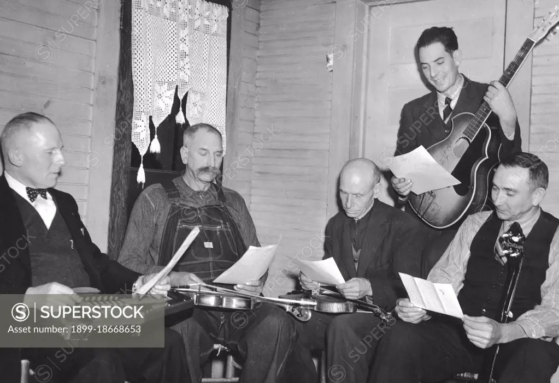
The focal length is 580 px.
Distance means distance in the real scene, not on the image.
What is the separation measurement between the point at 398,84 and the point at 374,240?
58.5 inches

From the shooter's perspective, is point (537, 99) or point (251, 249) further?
point (537, 99)

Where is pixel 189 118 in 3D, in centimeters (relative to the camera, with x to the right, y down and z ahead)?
(-63, -51, 410)

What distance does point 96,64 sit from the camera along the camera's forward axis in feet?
11.6

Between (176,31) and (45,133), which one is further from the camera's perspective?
(176,31)

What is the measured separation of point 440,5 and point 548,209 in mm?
1600

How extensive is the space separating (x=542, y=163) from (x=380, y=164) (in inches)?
62.9

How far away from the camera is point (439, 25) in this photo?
162 inches

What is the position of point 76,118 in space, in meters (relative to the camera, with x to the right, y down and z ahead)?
(-1.21, -0.44, 3.47)

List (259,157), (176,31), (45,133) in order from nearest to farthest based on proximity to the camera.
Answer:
1. (45,133)
2. (176,31)
3. (259,157)

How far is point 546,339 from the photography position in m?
2.62

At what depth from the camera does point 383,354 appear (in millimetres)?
2803

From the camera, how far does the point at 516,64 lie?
3377mm

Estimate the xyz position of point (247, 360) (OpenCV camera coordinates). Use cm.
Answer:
(-16, 86, 296)

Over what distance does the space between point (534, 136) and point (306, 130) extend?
1.65 metres

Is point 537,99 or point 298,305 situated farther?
point 537,99

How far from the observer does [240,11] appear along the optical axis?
4.52m

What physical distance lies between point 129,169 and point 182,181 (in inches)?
21.4

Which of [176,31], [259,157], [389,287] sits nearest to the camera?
[389,287]

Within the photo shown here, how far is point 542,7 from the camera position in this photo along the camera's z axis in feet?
12.0

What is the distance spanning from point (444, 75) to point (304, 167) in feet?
4.44

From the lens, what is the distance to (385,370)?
2777 mm

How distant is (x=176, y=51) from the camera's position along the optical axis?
395 cm
